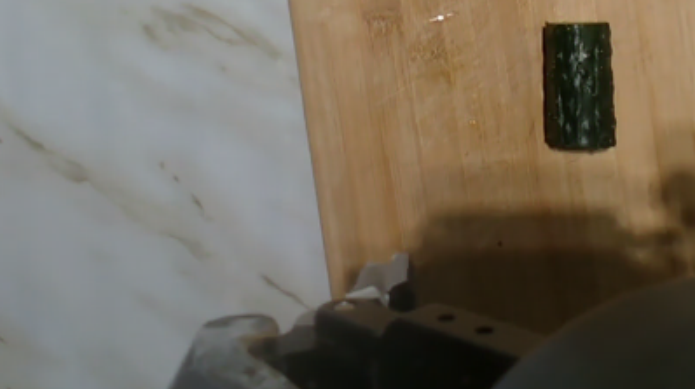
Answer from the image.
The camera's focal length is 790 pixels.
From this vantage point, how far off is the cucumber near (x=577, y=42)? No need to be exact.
38cm
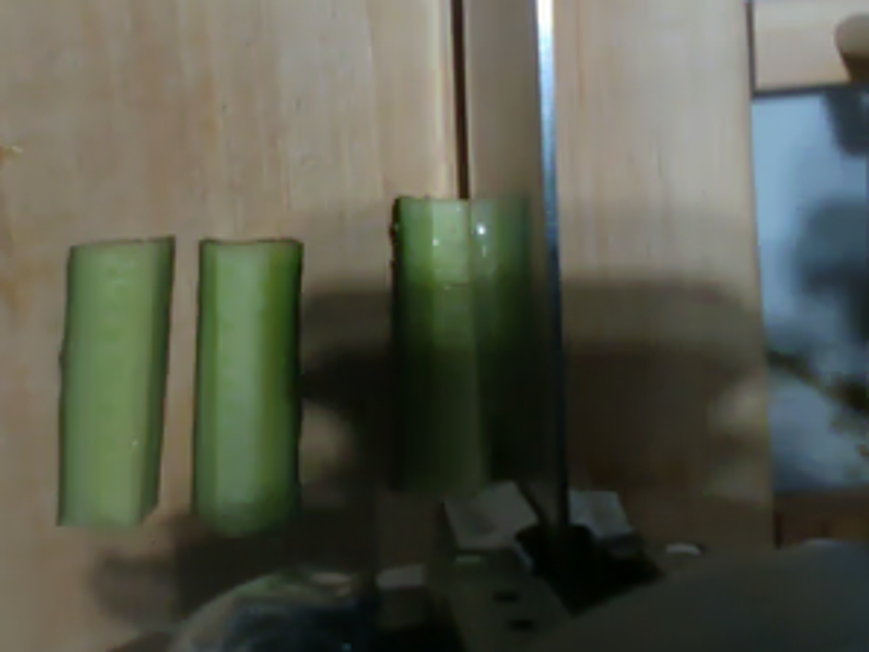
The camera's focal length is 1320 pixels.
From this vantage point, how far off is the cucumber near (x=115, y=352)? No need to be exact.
27cm
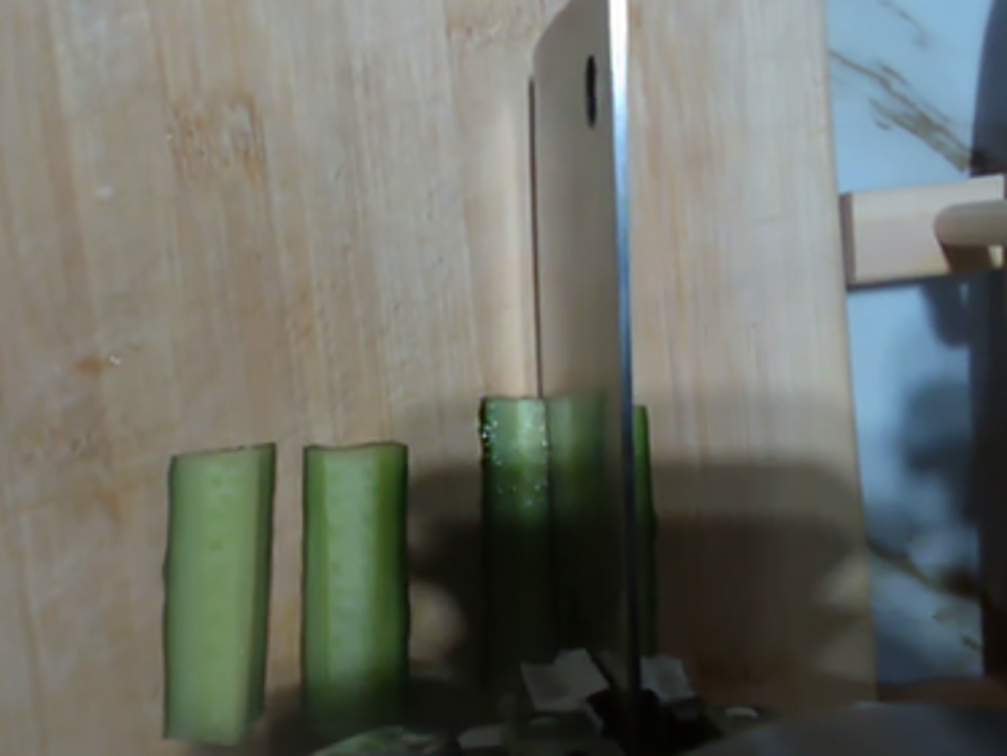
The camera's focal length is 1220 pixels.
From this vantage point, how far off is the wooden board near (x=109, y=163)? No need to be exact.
25cm
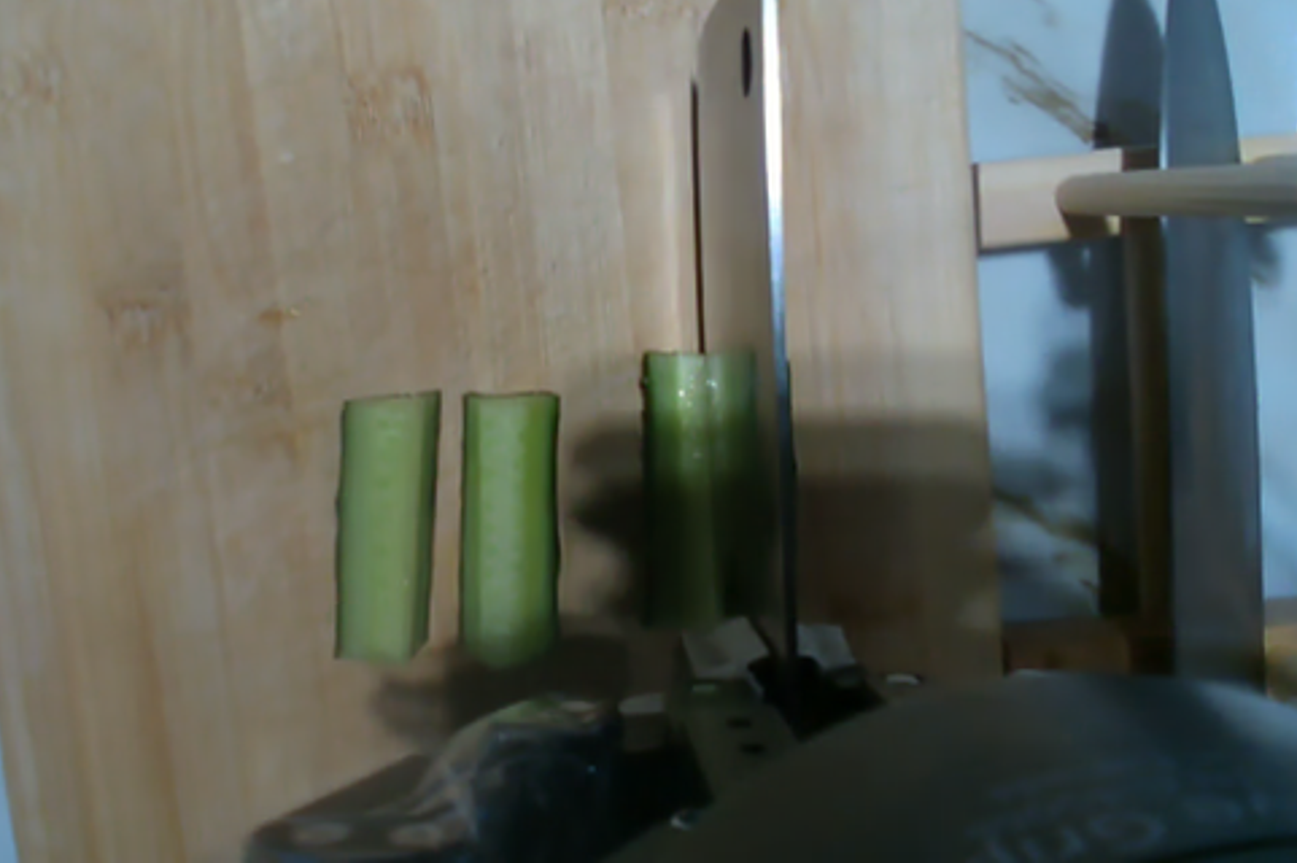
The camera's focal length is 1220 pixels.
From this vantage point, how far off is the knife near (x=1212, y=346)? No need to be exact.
26cm
